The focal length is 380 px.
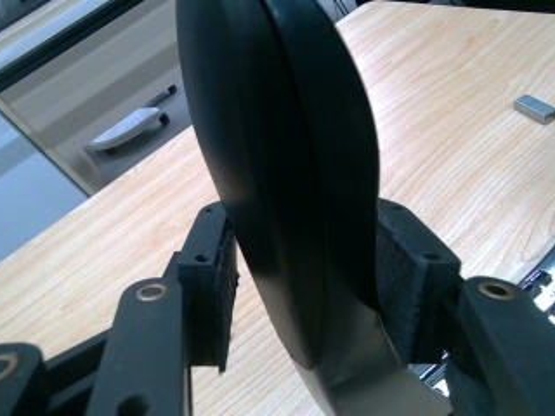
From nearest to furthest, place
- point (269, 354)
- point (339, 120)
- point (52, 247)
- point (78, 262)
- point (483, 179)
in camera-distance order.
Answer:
1. point (339, 120)
2. point (269, 354)
3. point (483, 179)
4. point (78, 262)
5. point (52, 247)

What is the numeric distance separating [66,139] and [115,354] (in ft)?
5.127

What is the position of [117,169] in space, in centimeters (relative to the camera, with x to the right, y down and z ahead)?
(-80.7, -19.7, 185.4)

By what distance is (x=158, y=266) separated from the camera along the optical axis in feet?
1.312

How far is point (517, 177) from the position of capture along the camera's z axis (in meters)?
0.315

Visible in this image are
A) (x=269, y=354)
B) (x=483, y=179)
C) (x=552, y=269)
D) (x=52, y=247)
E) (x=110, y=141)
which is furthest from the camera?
(x=110, y=141)

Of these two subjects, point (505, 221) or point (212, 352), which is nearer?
point (212, 352)

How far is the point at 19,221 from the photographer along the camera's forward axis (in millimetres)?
1356

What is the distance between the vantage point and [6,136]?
47.85 inches

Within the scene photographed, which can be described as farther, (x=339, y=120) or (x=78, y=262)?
(x=78, y=262)

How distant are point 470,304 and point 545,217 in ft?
0.892

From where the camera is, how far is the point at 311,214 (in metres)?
0.070

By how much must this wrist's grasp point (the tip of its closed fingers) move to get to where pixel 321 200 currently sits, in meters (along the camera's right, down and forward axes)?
(0.003, -0.009, -0.045)

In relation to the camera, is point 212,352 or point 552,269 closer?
point 212,352

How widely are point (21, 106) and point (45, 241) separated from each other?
0.991 meters

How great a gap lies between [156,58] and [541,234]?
1.472m

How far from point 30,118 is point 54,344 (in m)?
1.187

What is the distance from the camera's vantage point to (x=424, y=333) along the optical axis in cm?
7.8

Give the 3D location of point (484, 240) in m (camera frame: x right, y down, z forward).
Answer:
(0.156, 0.024, 0.290)

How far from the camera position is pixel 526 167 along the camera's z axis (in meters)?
0.318

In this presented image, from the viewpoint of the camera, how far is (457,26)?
1.624 feet

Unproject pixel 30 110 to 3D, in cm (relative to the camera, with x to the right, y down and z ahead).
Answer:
(-85.9, -34.1, 126.1)

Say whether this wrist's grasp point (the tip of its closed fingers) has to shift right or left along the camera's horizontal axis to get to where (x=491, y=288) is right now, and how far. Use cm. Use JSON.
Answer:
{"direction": "right", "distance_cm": 3.5}

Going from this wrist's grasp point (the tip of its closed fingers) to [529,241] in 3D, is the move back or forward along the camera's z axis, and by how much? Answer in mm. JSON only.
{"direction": "forward", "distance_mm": 162}

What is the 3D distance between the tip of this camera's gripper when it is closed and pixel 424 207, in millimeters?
247

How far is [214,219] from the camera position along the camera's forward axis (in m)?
0.094

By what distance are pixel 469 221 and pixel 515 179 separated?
55mm
